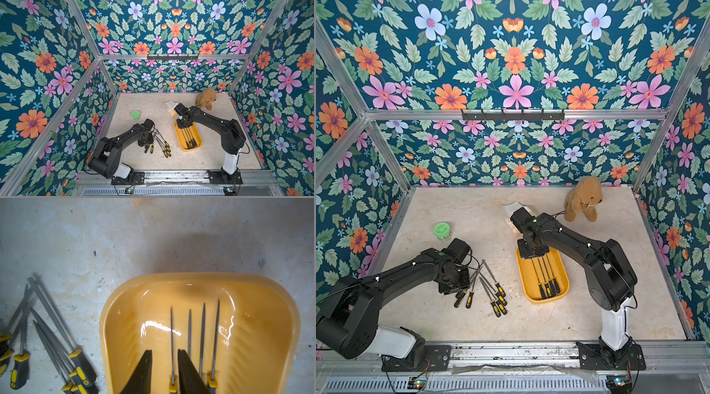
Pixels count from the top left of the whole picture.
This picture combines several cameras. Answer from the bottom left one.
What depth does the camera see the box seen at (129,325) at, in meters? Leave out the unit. 0.15
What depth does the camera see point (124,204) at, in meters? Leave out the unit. 0.13
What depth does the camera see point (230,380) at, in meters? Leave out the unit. 0.17
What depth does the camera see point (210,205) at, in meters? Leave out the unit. 0.13
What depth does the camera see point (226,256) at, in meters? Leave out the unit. 0.14
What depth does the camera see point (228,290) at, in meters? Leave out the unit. 0.14
